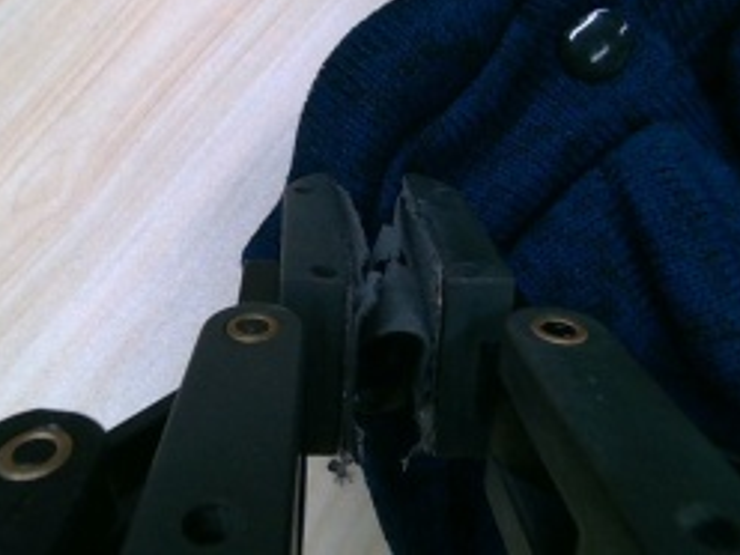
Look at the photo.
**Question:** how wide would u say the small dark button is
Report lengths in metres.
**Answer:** 0.010 m

